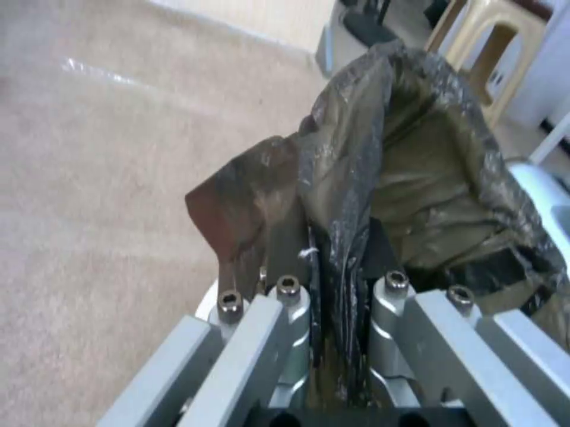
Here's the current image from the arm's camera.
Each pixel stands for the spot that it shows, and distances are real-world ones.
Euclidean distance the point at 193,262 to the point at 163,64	21.3 inches
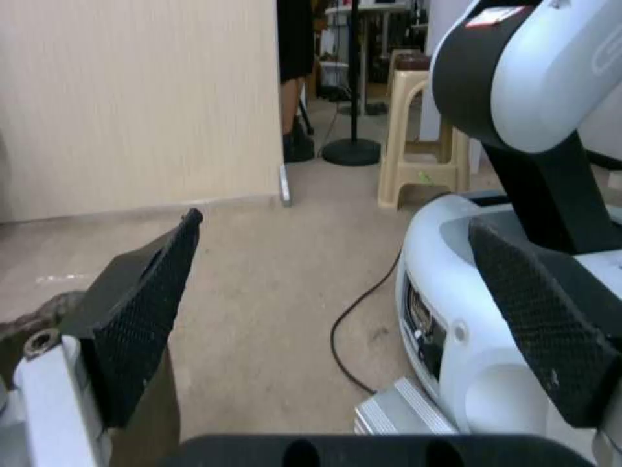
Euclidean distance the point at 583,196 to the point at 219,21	48.7 inches
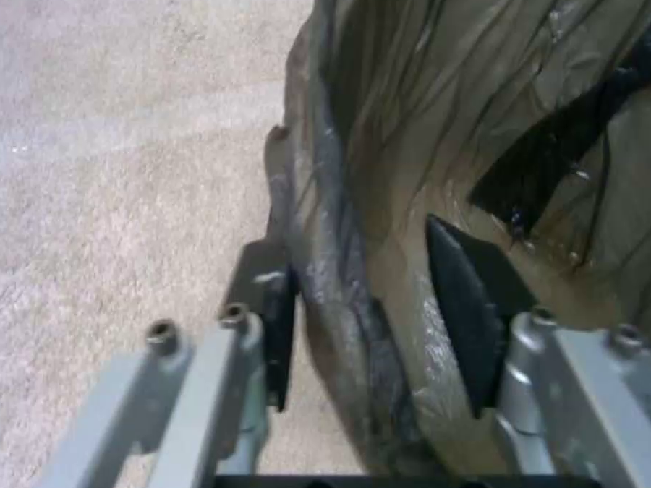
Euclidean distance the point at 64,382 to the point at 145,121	9.1 inches
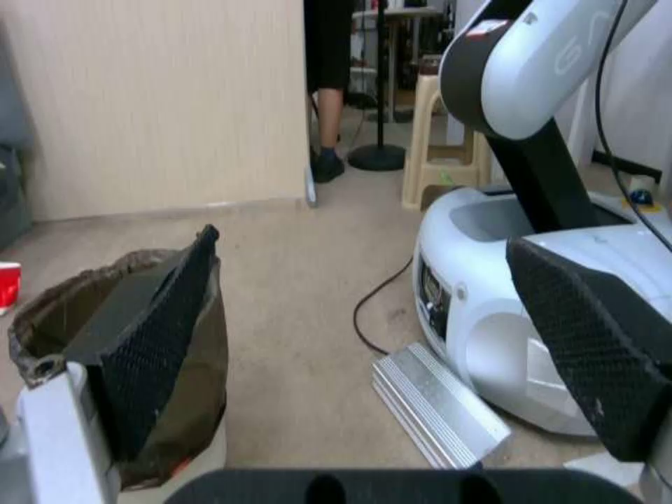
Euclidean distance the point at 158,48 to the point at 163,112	7.3 inches
